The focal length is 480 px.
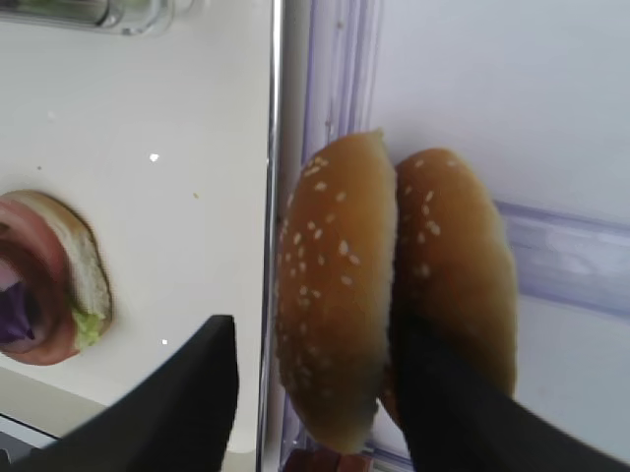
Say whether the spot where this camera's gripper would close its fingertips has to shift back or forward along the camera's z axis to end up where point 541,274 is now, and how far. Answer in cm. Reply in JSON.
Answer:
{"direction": "forward", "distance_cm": 5.9}

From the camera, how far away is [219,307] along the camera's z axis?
0.23m

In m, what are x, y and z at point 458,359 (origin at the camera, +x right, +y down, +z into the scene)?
(0.027, 0.027, 0.095)

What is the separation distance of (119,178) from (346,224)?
0.16 metres

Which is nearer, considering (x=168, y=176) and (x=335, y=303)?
(x=335, y=303)

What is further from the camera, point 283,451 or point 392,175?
point 283,451

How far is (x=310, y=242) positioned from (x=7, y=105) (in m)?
0.20

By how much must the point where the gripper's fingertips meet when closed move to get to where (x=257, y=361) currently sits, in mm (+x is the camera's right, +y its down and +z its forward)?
(-30, 37, 119)

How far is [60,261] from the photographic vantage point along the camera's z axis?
230 mm

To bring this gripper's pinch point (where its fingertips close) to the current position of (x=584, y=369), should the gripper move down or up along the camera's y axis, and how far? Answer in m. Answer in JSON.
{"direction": "down", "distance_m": 0.024}

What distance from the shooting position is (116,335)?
266 mm

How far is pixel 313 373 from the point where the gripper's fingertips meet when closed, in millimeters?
11

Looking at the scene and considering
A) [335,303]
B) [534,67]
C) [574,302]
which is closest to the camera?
[335,303]

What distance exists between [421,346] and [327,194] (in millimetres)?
40

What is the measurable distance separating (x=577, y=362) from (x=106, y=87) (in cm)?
22.4

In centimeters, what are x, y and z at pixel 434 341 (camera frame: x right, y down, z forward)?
(2.5, 2.5, 10.1)

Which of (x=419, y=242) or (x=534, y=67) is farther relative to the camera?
(x=534, y=67)

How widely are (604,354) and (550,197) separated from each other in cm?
6.5

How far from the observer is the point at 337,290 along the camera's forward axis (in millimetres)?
104

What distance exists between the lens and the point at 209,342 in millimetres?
101

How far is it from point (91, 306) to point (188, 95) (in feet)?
0.39

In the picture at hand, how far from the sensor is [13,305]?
211 mm

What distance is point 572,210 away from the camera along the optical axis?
167 millimetres

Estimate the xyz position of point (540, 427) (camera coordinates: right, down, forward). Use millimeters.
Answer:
(34, 31, 73)

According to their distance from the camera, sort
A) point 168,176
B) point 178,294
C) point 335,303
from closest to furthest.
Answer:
point 335,303, point 168,176, point 178,294

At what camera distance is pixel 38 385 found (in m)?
0.30

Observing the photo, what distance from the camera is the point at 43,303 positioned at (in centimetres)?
22.3
